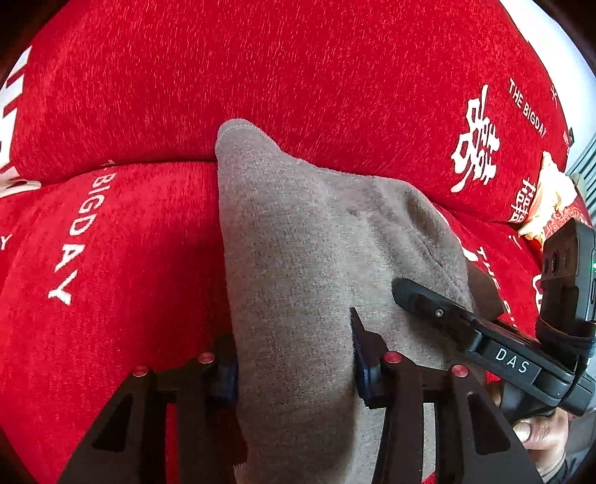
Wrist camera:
I want to know how far the point at (444, 200) is from the point at (314, 308).
a: 395 mm
b: 865 mm
a
the depth at the point at (444, 200)?
a: 361 mm
b: 173 mm
c: 749 mm
d: 83 mm
a
Tell me the distance between the camera and the point at (199, 374).
a: 36 mm
b: 19 mm
c: 11 mm
d: 66 mm
d
I want the one farther from the camera, the point at (273, 391) or the point at (439, 299).
a: the point at (439, 299)
b: the point at (273, 391)
a
Which of the point at (314, 308) and the point at (313, 438) is the camera farther from?
a: the point at (313, 438)
b: the point at (314, 308)
b
